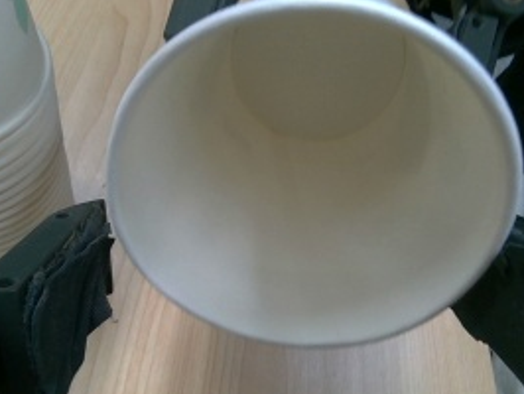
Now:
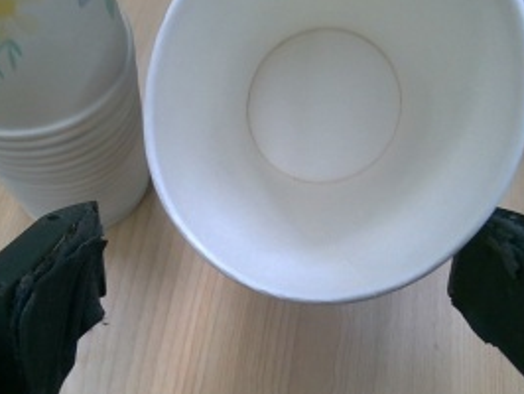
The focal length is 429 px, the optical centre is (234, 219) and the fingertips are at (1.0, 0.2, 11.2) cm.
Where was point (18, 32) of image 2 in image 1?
out of view
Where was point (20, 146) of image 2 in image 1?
out of view
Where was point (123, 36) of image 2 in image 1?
[38, 53]
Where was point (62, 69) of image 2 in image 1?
out of view
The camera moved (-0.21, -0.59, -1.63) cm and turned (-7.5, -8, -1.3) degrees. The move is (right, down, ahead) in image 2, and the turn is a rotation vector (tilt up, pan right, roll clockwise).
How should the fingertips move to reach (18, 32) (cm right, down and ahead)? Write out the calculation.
Match in image 1: out of view, so can't triangulate
Depth ≈ 10.6 cm
Right of the camera = (x - centre x) · depth / focal length = (18 - 234) · 10.6 / 429 = -5.3 cm
Down from the camera = (y - centre y) · depth / focal length = (32 - 219) · 10.6 / 429 = -4.6 cm
From the fingertips = (right, down, depth) - fingertips = (-5.3, -4.6, 10.6) - (1.0, 0.2, 11.2) = (-6.3, -4.8, -0.6) cm
Would closing now pinch that exact spot? no
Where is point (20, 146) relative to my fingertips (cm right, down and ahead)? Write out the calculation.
Match in image 1: out of view, so can't triangulate
Depth ≈ 14.0 cm
Right of the camera = (x - centre x) · depth / focal length = (20 - 234) · 14.0 / 429 = -7.0 cm
Down from the camera = (y - centre y) · depth / focal length = (146 - 219) · 14.0 / 429 = -2.4 cm
From the fingertips = (right, down, depth) - fingertips = (-7.0, -2.4, 14.0) - (1.0, 0.2, 11.2) = (-8.0, -2.6, 2.8) cm
Would closing now pinch that exact spot? no
